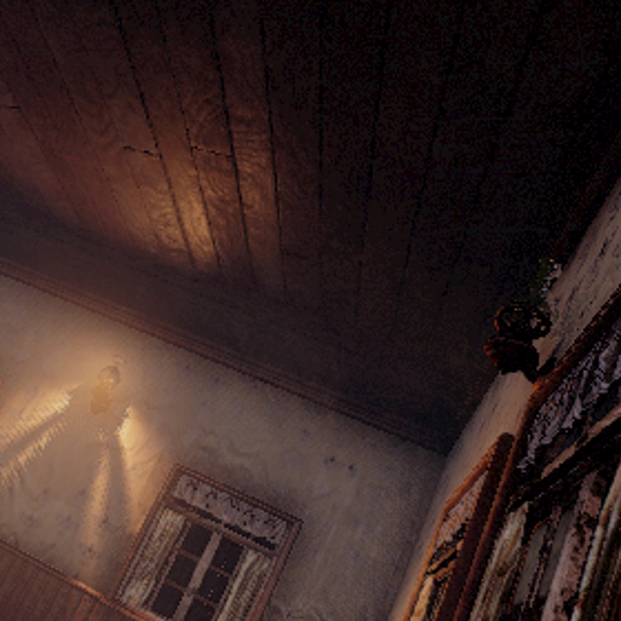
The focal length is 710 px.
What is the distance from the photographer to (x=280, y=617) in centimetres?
716

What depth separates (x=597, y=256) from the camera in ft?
10.5

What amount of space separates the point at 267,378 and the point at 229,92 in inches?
174

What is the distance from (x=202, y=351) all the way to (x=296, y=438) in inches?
59.9

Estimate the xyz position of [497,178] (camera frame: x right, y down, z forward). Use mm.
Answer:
(1012, -727, 4130)

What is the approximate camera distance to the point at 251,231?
5.75m

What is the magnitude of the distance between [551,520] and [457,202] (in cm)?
260

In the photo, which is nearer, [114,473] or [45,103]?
[45,103]

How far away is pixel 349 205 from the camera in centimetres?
490

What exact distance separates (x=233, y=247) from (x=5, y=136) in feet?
7.38

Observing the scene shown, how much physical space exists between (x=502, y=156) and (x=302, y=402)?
477cm

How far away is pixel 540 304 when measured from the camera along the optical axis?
4663 millimetres

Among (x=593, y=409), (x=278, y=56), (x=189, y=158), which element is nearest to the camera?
(x=593, y=409)

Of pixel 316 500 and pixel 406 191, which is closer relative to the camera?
pixel 406 191

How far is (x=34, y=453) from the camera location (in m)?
7.92

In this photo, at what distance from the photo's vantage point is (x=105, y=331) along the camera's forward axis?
8.62 metres

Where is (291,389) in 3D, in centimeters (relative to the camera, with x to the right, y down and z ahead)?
(-25, 91, 818)

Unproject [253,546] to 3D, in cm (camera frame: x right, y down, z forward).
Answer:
(-63, 251, 743)

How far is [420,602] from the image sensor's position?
4068 mm

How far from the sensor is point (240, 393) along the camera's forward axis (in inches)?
325

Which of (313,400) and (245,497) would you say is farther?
(313,400)

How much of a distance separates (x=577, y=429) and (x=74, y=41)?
12.7 feet

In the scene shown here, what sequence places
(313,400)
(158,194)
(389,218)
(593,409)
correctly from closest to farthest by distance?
(593,409), (389,218), (158,194), (313,400)
